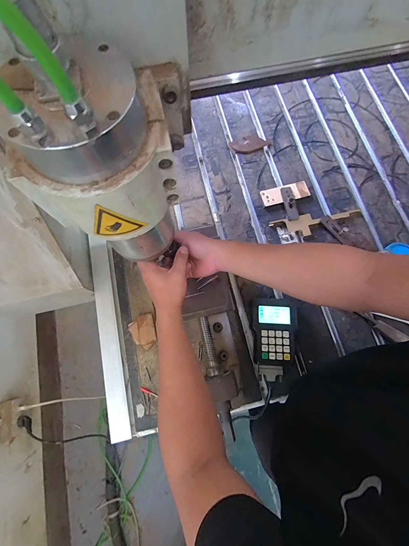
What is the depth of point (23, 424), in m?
0.871
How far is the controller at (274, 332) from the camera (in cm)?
56.2
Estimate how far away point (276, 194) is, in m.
0.661
